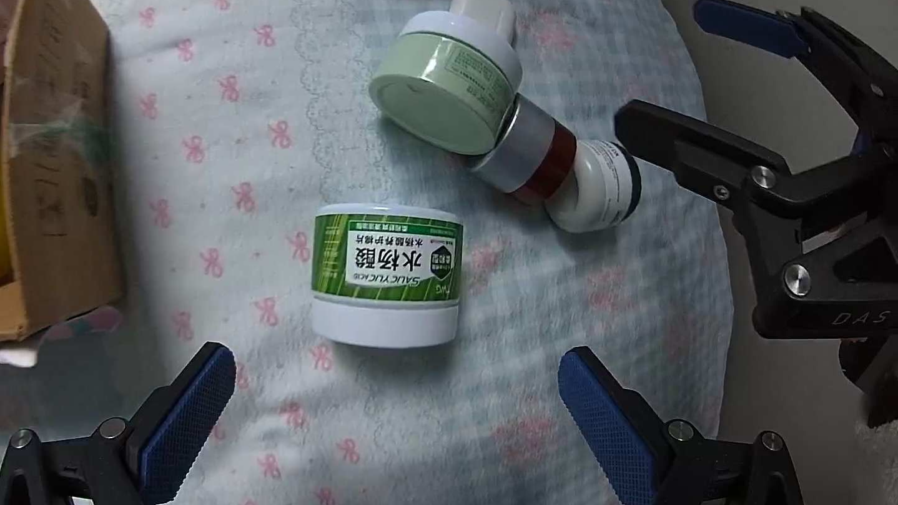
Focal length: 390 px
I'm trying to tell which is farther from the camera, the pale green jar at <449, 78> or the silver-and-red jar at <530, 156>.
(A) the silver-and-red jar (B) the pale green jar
A
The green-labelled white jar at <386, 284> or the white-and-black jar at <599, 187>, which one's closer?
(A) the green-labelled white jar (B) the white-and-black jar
A
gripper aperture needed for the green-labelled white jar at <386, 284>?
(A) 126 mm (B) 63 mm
B
